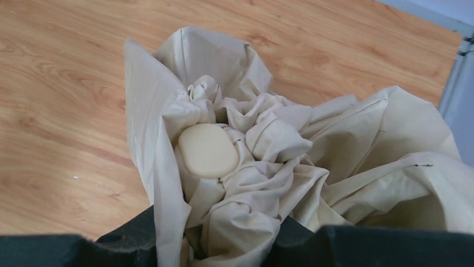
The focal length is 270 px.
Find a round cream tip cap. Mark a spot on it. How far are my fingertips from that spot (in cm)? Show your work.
Where the fingertips would meet: at (203, 185), depth ≈ 14.9 cm
Round cream tip cap: at (210, 156), depth ≈ 9.0 cm
Ahead = object depth − fingertip depth = 9.0 − 14.9 = -5.9 cm
Right of the fingertips ≈ 0.5 cm
Down from the fingertips ≈ -1.6 cm
Distance = √(ahead² + right² + down²) = √((-5.9)² + 0.5² + (-1.6)²) = 6.1 cm
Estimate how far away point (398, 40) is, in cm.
51.4
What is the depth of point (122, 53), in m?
0.484
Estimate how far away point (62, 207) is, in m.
0.479
